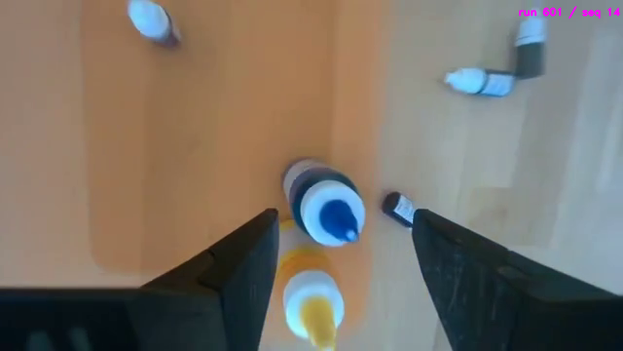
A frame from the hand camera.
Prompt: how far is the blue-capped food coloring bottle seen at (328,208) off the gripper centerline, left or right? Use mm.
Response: 4 mm to the left

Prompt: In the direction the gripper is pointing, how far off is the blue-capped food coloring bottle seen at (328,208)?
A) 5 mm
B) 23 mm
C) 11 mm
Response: B

